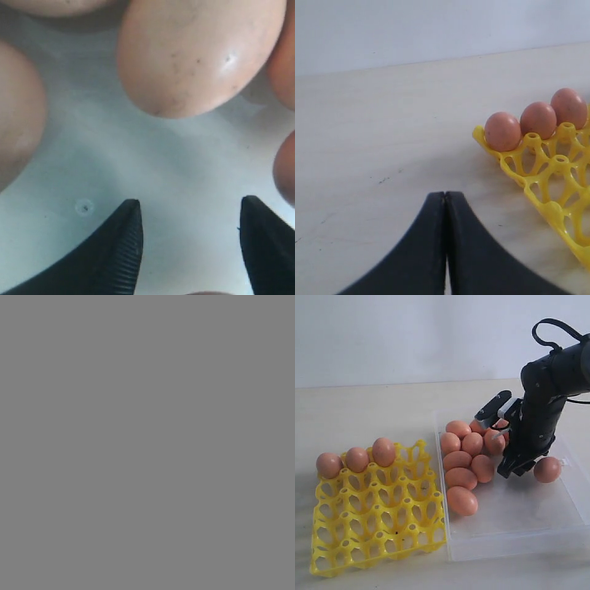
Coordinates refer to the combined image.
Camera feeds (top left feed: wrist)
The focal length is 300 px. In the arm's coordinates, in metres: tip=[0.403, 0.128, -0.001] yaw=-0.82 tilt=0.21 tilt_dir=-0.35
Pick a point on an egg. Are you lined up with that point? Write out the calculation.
Egg: pixel (200, 55)
Going straight down, the gripper lands at: (181, 200)
Error right in the image ≈ -0.004 m
Error up in the image ≈ 0.063 m
Image right, in the arm's axes = (cos(yaw), sin(yaw)) = (cos(-0.82), sin(-0.82)) = (0.682, -0.731)
Image up, in the arm's axes = (-sin(yaw), cos(yaw)) = (0.731, 0.682)
Move = error right × image right + error up × image up = -0.004 × (0.682, -0.731) + 0.063 × (0.731, 0.682) = (0.043, 0.046) m
New position = tip + move = (0.403, 0.128) + (0.043, 0.046) = (0.446, 0.174) m
Distance to move = √(0.043² + 0.046²) = 0.063 m
Lined up (within 0.02 m)? 0.063 ≥ 0.02, so no
